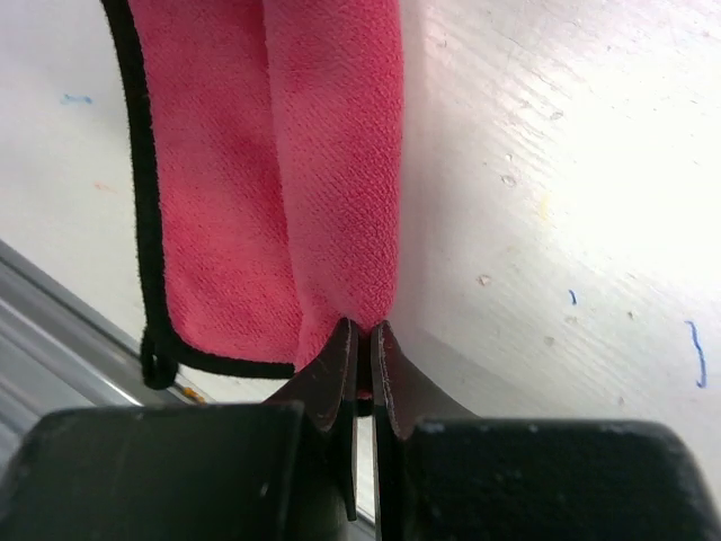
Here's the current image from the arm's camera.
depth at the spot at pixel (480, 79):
147 mm
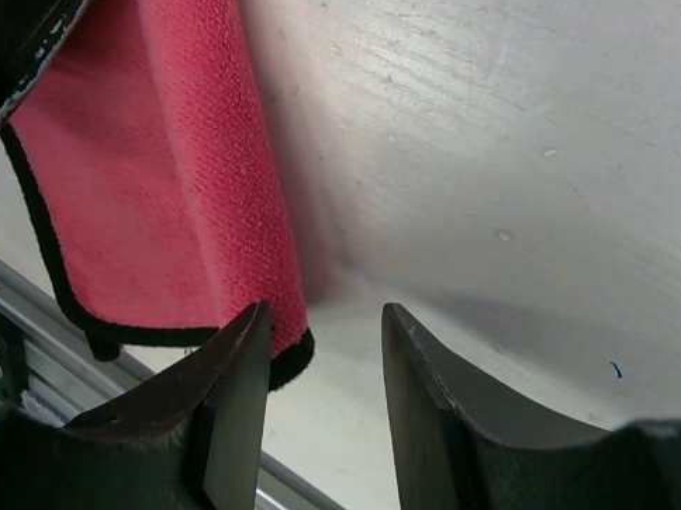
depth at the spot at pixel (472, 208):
146 mm
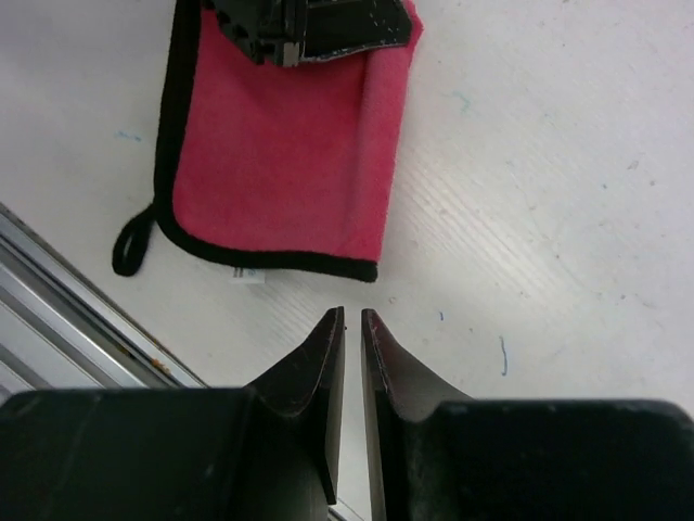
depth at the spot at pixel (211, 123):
237 mm
